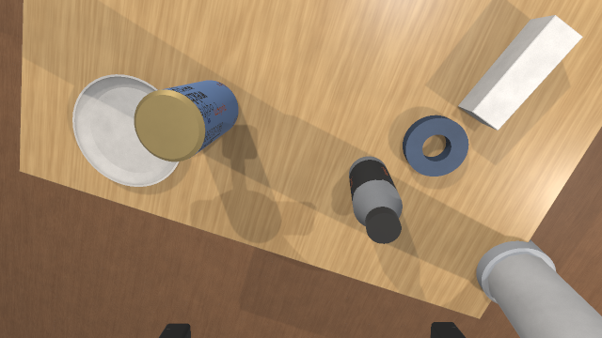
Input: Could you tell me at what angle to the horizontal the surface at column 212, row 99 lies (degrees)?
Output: 90
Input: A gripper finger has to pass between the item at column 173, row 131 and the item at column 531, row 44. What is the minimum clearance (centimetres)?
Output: 25.7
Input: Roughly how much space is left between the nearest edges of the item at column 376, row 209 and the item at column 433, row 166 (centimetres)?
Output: 2.5
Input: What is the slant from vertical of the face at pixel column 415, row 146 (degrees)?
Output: 90
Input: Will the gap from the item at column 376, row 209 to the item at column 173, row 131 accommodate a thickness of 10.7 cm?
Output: Yes
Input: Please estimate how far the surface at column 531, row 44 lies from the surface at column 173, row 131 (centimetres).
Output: 34.6
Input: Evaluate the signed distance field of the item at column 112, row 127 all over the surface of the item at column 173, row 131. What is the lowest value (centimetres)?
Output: 0.8
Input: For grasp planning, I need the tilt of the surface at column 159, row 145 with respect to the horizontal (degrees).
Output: 0
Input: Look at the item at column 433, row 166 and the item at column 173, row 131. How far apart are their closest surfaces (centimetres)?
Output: 20.2
